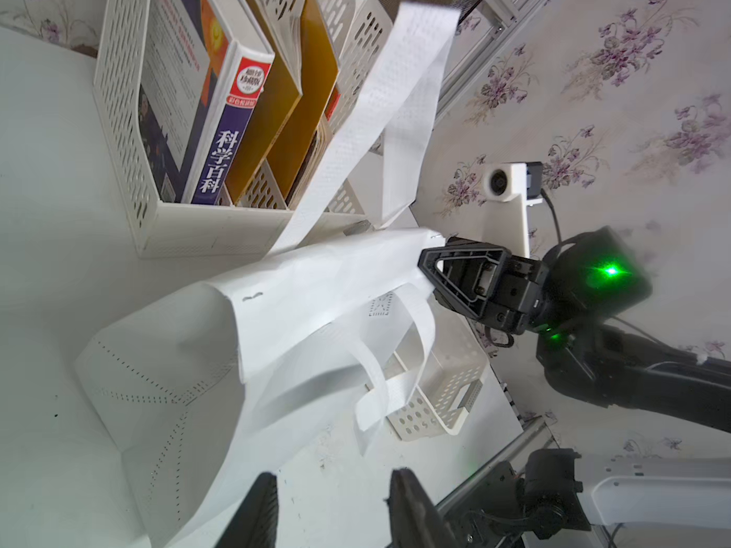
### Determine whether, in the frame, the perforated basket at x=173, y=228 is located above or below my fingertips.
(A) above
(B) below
(A)

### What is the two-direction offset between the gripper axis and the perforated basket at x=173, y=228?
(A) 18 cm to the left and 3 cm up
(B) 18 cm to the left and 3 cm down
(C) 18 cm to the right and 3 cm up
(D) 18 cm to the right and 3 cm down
(B)

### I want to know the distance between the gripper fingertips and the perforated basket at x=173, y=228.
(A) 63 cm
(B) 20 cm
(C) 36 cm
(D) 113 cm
(C)

